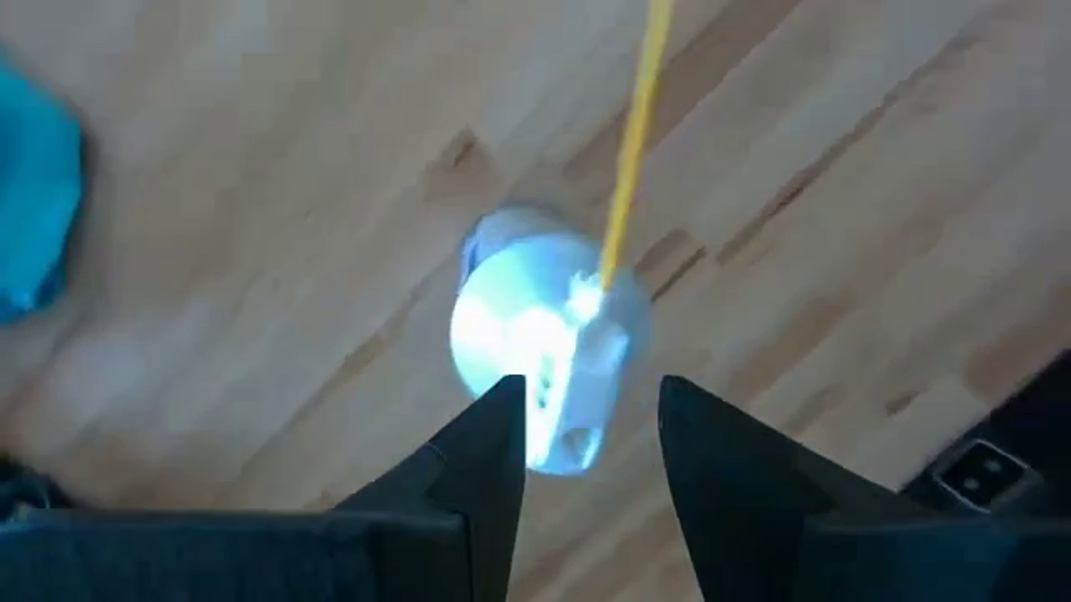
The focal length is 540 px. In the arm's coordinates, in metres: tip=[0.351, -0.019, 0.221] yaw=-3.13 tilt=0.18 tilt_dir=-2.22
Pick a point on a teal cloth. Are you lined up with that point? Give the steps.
Teal cloth: at (39, 126)
Where the gripper would land: (558, 342)
Offset right in the picture ≈ -0.248 m
Offset up in the picture ≈ 0.077 m
Picture right, in the arm's axes = (cos(yaw), sin(yaw)) = (cos(-3.13), sin(-3.13)) = (-1.000, -0.012)
Picture up, in the arm's axes = (-sin(yaw), cos(yaw)) = (0.012, -1.000)
Move = offset right × picture right + offset up × picture up = -0.248 × (-1.000, -0.012) + 0.077 × (0.012, -1.000) = (0.249, -0.074) m
Target = tip + move = (0.351, -0.019) + (0.249, -0.074) = (0.600, -0.093) m
Length of the move = √(0.249² + (-0.074)²) = 0.260 m
Lined up (within 0.02 m)? 0.260 ≥ 0.02, so no
